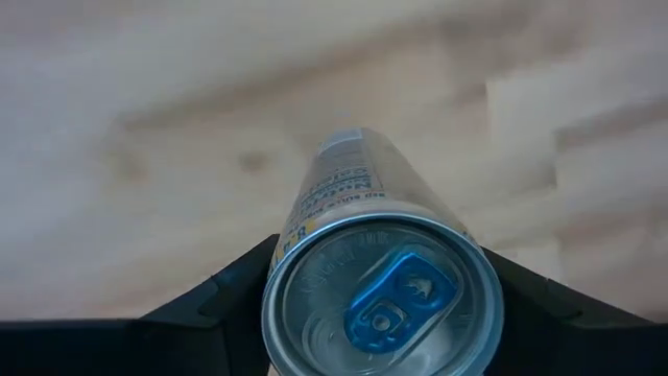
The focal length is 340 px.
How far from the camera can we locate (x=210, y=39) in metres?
0.196

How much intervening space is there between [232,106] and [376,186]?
15.8cm

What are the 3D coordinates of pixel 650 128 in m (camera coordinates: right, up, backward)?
(0.227, 0.045, -0.242)

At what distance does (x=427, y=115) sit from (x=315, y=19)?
3.63 inches

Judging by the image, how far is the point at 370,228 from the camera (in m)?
0.070

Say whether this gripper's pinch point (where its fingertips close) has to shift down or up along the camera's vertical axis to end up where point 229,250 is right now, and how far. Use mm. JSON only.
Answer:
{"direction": "down", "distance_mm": 24}

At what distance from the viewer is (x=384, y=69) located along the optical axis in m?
0.211

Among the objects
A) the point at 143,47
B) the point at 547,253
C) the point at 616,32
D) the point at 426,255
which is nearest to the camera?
the point at 426,255

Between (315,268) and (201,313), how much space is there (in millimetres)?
24

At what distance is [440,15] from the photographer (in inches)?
7.93

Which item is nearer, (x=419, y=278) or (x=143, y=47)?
(x=419, y=278)

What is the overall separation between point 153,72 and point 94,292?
0.175m

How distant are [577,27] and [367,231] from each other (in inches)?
9.12

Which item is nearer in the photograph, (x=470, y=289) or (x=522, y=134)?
(x=470, y=289)

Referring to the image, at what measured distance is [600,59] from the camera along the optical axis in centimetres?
22.0

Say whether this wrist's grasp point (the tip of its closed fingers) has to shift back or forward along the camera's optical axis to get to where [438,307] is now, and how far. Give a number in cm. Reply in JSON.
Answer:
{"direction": "back", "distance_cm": 3.7}

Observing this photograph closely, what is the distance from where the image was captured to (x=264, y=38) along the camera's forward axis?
0.198 meters

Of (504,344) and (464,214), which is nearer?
(504,344)

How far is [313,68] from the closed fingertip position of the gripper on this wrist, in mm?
138

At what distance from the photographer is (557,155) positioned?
0.795ft

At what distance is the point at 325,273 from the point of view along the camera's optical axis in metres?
0.072

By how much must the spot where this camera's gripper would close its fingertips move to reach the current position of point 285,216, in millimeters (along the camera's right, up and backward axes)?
(-47, 1, -133)

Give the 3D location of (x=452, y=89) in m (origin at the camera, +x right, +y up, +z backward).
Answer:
(0.075, 0.066, -0.219)

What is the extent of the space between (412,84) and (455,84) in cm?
2.8

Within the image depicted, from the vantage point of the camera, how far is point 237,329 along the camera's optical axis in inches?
2.60

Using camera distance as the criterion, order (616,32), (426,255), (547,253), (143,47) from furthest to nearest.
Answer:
1. (547,253)
2. (616,32)
3. (143,47)
4. (426,255)

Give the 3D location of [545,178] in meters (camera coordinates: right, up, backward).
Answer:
(0.154, 0.010, -0.248)
